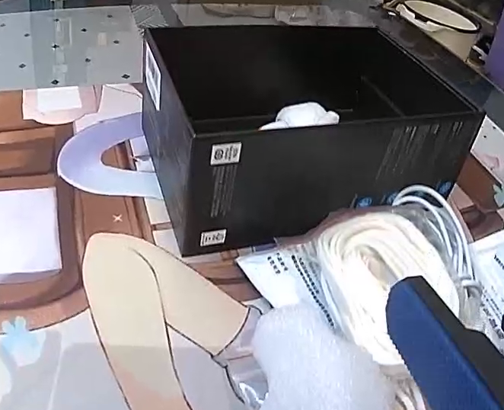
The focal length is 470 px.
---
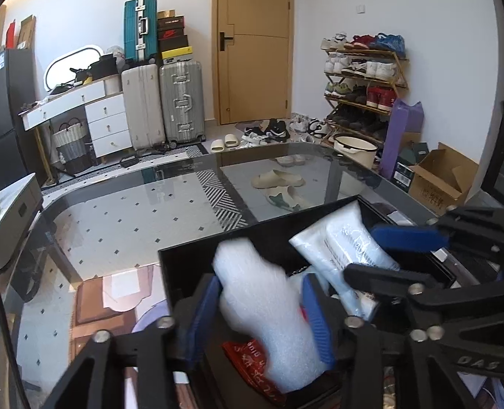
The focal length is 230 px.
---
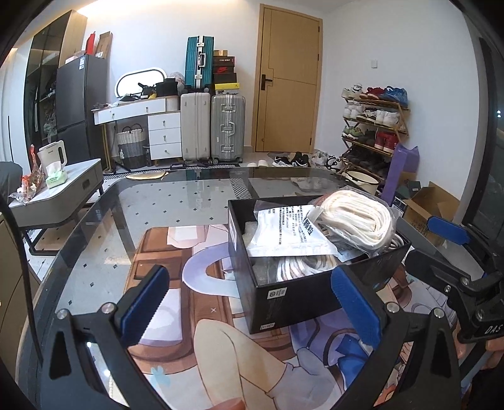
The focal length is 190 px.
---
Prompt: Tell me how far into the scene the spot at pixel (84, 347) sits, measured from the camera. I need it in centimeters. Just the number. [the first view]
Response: 18.7

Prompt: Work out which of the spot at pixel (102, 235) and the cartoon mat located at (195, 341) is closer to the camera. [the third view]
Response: cartoon mat located at (195, 341)

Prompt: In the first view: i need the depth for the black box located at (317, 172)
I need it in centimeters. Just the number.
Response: 22.5

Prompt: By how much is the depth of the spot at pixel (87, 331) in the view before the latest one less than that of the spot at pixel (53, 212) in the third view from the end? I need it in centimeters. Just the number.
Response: 9.6

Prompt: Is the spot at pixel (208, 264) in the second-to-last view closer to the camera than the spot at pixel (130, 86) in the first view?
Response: Yep

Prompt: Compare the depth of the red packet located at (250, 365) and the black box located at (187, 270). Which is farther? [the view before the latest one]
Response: black box

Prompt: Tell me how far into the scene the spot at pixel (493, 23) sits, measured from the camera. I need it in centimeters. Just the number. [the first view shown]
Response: 140.3

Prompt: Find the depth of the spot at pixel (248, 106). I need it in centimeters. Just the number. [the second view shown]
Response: 238.8

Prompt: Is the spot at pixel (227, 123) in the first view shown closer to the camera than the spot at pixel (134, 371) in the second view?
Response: Nope

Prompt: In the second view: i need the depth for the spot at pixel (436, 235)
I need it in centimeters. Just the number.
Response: 11.0

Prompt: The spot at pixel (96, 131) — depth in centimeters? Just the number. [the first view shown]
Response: 29.9

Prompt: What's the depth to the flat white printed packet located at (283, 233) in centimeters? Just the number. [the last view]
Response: 16.3

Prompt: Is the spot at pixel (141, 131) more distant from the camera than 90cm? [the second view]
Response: Yep

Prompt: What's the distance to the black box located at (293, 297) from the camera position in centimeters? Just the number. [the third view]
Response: 12.6

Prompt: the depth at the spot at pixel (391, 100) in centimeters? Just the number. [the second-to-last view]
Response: 115.6

